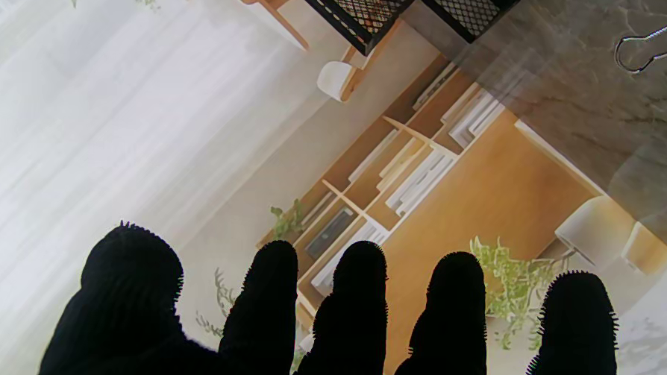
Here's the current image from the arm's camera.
the spot at [92, 119] distance from lens ... 52.7 cm.
the spot at [207, 37] distance to camera ... 53.3 cm.
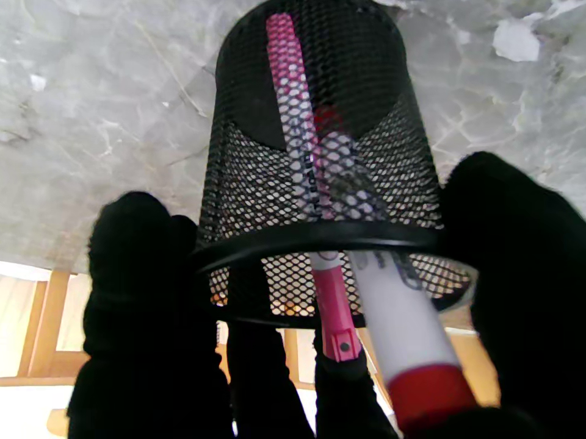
the pink pen at pixel [306, 183] distance from lens ... 8.3 cm.
the pen cup at pixel [320, 128] distance to camera ... 9.0 cm.
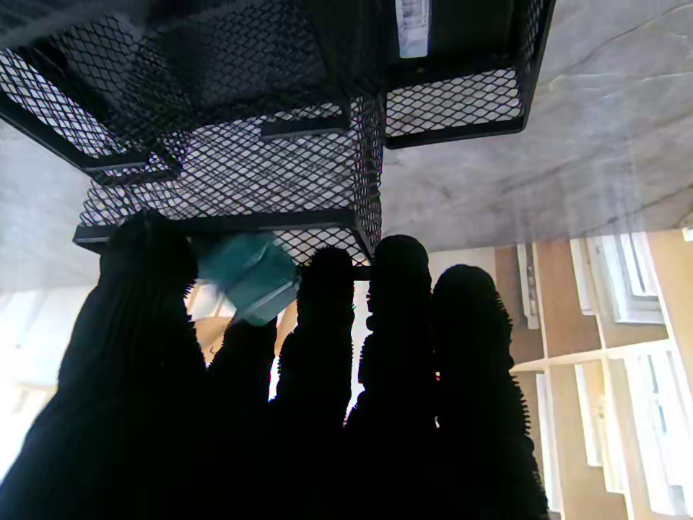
the spot at [102, 51] distance from lens ... 17.0 cm.
the spot at [246, 230] distance to camera ... 10.8 cm.
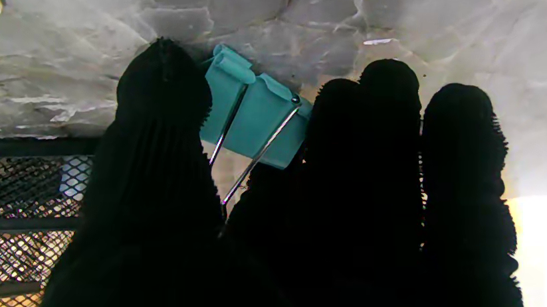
the teal binder clip at pixel [254, 113] distance from lens ... 11.0 cm.
the spot at [7, 67] distance to camera ... 11.7 cm.
